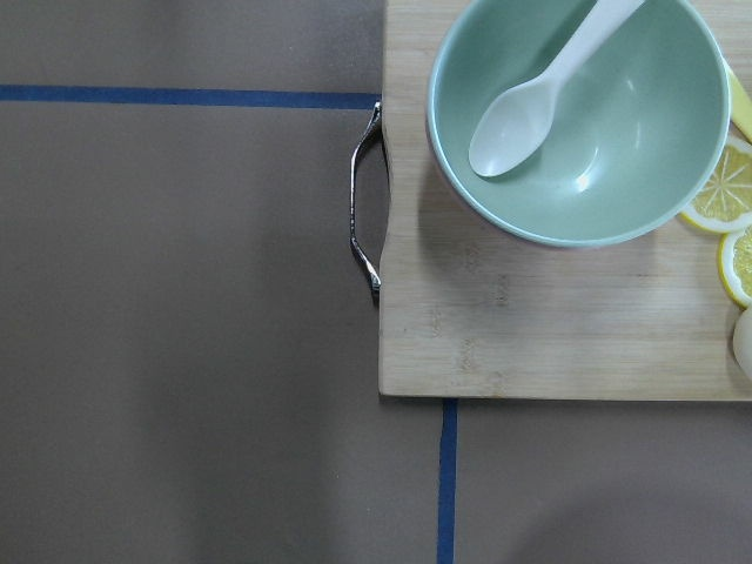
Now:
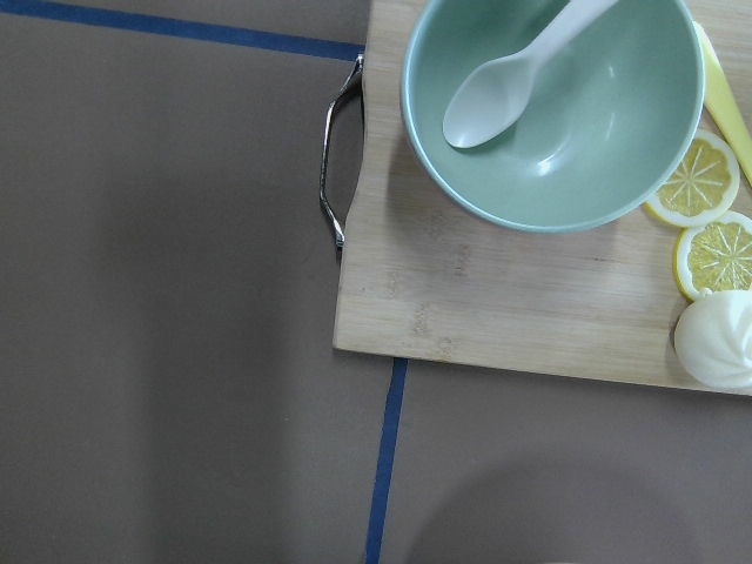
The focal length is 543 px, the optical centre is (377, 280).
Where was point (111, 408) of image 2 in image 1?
[155, 482]
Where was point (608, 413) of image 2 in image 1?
[675, 435]
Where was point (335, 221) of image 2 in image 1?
[369, 265]
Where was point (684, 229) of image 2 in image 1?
[724, 235]
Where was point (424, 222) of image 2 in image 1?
[459, 256]
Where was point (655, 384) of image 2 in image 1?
[721, 399]
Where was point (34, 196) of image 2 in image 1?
[68, 272]
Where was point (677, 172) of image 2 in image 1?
[709, 178]
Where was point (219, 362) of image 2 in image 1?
[263, 422]
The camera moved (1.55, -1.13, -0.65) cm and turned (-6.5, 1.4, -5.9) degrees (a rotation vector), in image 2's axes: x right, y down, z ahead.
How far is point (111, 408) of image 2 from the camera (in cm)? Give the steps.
Same point in image 1: (155, 482)
Lens distortion: small
Without the rotation = (155, 482) rotated by (6.5, -1.4, 5.9) degrees = (131, 393)
Shift in x = 131 − 111 = 20 px
Pixels from centre = 131 − 377 = -246 px
Depth = (focal length × move right − pixels from centre × move ahead) ÷ shift = (543 × 1.55 − (-246) × (-0.65)) ÷ 20 = (841.65 − 159.9) ÷ 20 = 681.75 ÷ 20 = 34.1 cm
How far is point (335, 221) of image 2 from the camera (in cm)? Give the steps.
Same point in image 1: (369, 265)
Lens distortion: small
Without the rotation = (369, 265) rotated by (6.5, -1.4, 5.9) degrees = (360, 202)
Shift in x = 360 − 335 = 25 px
Pixels from centre = 360 − 377 = -17 px
Depth = (focal length × move right − pixels from centre × move ahead) ÷ shift = (543 × 1.55 − (-17) × (-0.65)) ÷ 25 = (841.65 − 11.05) ÷ 25 = 830.6 ÷ 25 = 33.2 cm
